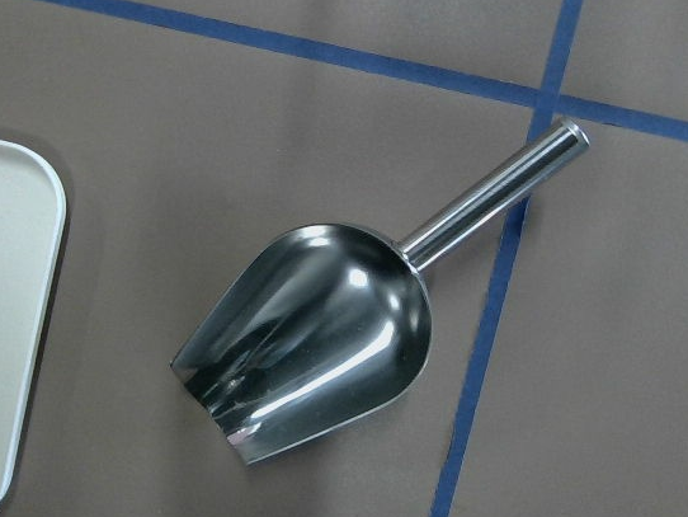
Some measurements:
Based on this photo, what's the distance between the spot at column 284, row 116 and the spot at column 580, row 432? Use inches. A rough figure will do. 9 in
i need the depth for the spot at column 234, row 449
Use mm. 332 mm
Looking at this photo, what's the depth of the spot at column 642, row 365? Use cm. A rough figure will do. 31 cm
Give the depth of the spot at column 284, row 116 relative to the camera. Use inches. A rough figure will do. 12 in
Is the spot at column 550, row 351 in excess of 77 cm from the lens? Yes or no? no
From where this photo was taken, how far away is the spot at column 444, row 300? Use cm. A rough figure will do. 32 cm
